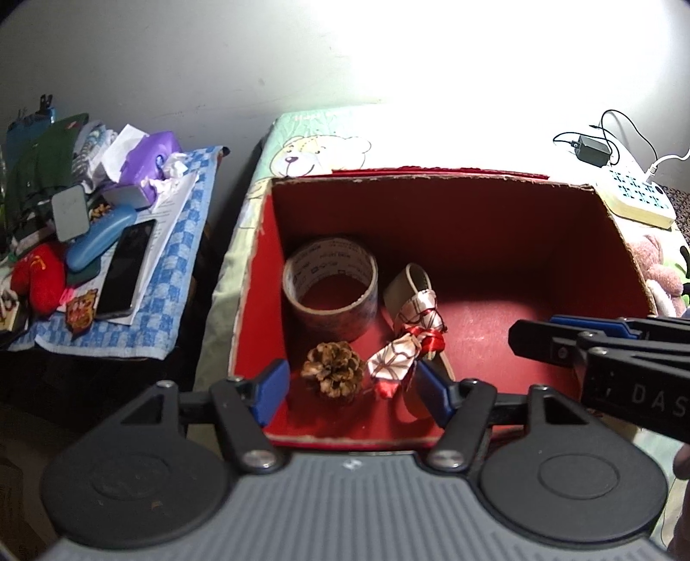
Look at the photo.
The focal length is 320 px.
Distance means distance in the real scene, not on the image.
- Q: distance between the spot at pixel (500, 351) and the spot at pixel (245, 160)?
- About 639 mm
- Tell me the distance between the camera and the spot at pixel (103, 400).
- About 942 mm
- Depth-wise, the spot at pixel (245, 160) or the spot at pixel (316, 348): which comes first?
- The spot at pixel (316, 348)
